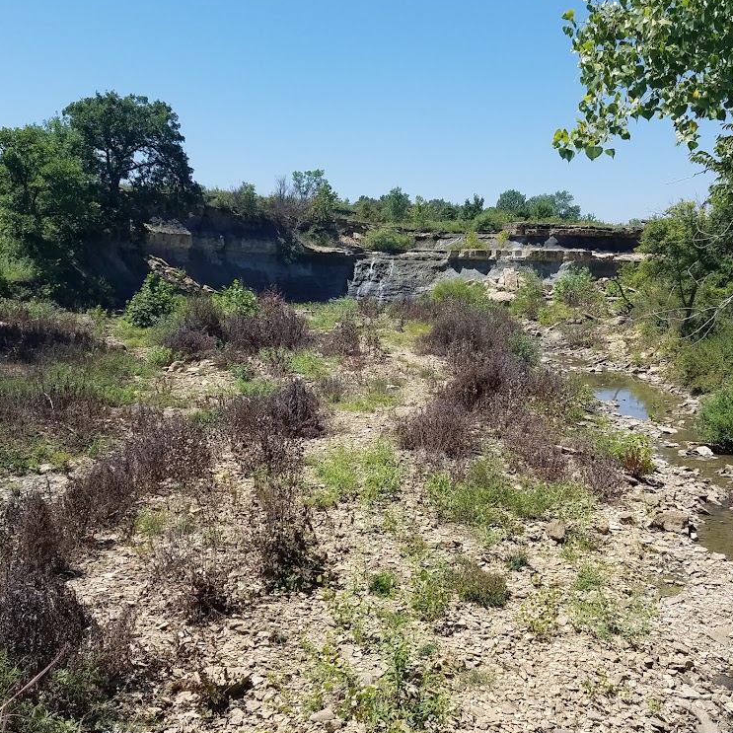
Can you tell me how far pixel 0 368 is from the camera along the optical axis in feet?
40.6

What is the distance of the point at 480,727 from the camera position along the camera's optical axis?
14.8 ft

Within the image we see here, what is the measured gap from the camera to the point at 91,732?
13.8 ft

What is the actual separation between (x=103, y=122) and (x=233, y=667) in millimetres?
22550

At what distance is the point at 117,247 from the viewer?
24.5 m

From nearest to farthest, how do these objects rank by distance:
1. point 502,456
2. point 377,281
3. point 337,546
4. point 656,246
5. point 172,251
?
1. point 337,546
2. point 502,456
3. point 656,246
4. point 172,251
5. point 377,281

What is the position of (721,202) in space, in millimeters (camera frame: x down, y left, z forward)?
(-3323, -7220, 12799)

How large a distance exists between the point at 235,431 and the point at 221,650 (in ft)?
16.8

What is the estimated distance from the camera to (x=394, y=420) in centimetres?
1129

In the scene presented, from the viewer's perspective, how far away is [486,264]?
3226 cm

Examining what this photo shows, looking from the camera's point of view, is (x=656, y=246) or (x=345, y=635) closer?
(x=345, y=635)

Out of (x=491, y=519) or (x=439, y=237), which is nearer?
(x=491, y=519)

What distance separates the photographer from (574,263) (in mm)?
30738

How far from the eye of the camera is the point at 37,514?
6582 mm

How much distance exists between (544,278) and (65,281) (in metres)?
21.3

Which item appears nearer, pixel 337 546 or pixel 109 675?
pixel 109 675

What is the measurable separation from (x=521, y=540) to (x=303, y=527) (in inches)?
103

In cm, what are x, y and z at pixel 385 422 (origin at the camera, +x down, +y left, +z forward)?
(101, -34, 1131)

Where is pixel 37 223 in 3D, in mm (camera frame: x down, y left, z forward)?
(-4327, 9956, 19469)

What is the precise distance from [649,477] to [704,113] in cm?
663

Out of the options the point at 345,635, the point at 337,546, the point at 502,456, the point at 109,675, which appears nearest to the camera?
the point at 109,675

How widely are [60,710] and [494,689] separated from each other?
3.18 m

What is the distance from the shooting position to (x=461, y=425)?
10.5 metres
